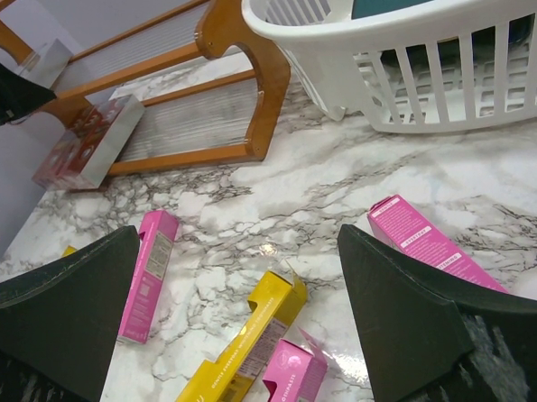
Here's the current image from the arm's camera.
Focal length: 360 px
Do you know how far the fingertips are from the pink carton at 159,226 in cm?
32.2
